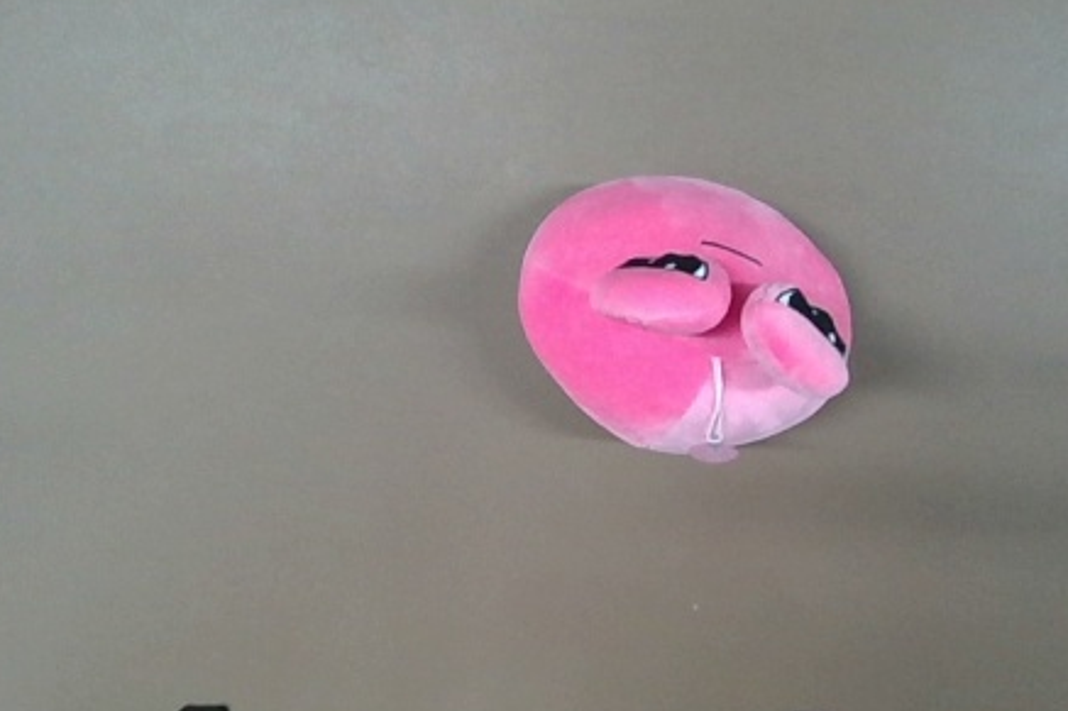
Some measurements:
Check whether the width of the pink toy at (687,313) is under 31 cm. Write 1 for yes and 0 for no.
1
Estimate how far from the lens the pink toy at (687,313) is.
about 41.1 cm
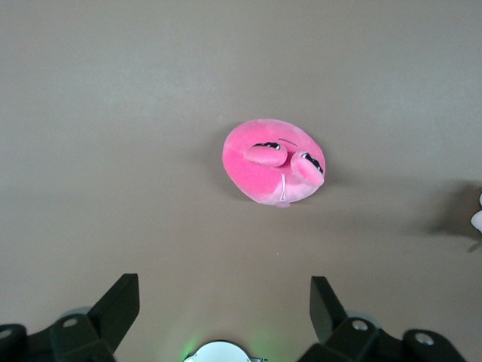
Estimate how far from the lens the pink toy at (273,161) is.
about 40.8 cm
